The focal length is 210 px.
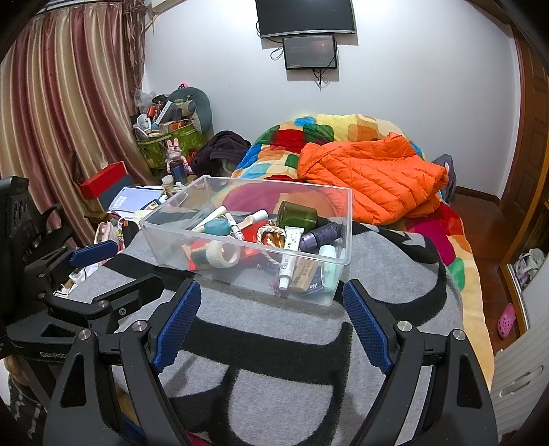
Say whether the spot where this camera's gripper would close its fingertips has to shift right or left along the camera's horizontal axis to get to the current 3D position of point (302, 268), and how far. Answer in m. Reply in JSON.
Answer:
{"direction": "right", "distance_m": 0.029}

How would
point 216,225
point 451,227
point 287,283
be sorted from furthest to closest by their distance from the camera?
point 451,227, point 216,225, point 287,283

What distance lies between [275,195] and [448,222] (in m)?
0.567

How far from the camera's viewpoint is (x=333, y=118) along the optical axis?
2.803 ft

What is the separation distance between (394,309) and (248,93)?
188.9 centimetres

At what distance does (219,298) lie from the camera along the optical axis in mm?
236

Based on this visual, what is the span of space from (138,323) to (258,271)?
0.156 meters

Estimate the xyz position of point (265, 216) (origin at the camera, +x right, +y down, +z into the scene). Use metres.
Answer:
(-0.007, -0.018, 0.349)

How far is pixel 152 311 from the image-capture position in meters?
0.216

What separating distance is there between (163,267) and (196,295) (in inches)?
8.38

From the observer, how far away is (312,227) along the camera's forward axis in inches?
11.88

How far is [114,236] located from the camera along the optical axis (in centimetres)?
68.4

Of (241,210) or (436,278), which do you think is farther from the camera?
(241,210)

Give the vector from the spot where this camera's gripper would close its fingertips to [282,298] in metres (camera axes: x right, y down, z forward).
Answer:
(0.013, 0.043, 0.102)

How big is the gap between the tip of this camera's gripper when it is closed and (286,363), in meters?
0.096

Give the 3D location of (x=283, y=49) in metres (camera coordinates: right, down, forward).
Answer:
(0.109, -1.421, 1.240)

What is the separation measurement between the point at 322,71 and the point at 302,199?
5.128 feet

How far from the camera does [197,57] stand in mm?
1401

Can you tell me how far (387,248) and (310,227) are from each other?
11.8 cm

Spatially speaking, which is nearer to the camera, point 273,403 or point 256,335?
point 273,403

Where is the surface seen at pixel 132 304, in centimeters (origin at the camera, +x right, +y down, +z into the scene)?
(-8.3, 4.7, 10.3)

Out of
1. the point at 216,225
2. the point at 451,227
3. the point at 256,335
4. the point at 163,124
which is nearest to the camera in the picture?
the point at 256,335

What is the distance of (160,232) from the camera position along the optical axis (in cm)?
23.8

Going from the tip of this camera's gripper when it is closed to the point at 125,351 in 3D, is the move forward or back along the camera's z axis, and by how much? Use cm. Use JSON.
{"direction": "back", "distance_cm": 7.5}

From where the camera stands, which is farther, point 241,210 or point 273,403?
point 241,210

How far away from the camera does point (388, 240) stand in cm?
27.3

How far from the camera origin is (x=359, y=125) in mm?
791
